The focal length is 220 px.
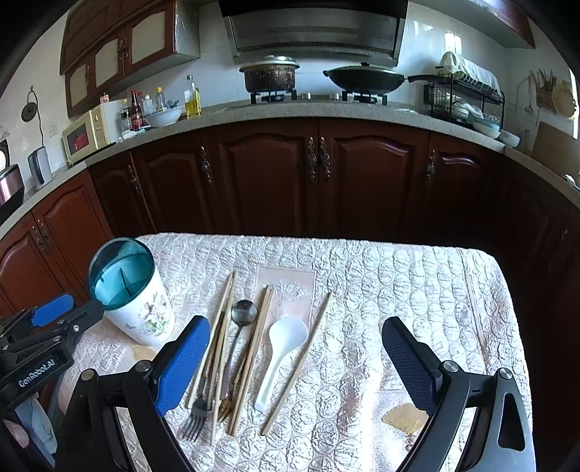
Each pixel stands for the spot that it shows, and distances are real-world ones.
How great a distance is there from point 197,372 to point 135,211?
3.347 feet

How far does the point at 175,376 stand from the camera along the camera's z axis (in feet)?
0.238

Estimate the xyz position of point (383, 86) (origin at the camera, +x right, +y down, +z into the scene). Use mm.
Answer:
(370, -697, 655)

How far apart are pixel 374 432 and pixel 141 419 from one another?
25.8cm

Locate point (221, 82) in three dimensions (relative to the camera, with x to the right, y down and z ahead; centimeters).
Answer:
(-41.2, -102.3, 95.9)

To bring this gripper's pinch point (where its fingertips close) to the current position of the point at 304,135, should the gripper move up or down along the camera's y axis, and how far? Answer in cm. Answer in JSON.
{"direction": "up", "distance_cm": 44.7}

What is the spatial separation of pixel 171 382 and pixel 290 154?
2.539ft

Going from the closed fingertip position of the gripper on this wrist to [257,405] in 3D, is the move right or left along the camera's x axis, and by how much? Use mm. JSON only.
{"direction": "left", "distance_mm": 44}

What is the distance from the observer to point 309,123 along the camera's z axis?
2.105ft

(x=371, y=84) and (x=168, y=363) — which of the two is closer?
(x=168, y=363)

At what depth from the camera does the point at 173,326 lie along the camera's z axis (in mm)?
325

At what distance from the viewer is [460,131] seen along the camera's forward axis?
21.30 inches

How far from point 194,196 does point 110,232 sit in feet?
2.318

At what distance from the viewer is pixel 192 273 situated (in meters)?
0.393

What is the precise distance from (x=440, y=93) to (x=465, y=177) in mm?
614

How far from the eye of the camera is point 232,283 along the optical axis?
381 mm

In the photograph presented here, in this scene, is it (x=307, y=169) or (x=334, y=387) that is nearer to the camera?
(x=334, y=387)

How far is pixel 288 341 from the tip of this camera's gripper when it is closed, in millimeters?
191

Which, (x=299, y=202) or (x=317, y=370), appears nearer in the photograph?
(x=317, y=370)

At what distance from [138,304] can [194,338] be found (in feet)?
0.691

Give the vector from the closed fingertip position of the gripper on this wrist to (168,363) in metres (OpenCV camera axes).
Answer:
(-0.050, 0.005, -0.058)

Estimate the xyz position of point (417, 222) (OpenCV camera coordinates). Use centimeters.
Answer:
(52.2, -15.0, 82.7)

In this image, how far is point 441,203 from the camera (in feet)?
2.471

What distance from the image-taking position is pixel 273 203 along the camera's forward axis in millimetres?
857

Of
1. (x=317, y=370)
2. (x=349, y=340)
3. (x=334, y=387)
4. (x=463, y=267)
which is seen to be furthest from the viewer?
(x=463, y=267)

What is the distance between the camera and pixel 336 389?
24.4 cm

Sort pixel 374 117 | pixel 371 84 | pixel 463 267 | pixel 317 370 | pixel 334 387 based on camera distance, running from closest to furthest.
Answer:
pixel 334 387
pixel 317 370
pixel 463 267
pixel 374 117
pixel 371 84
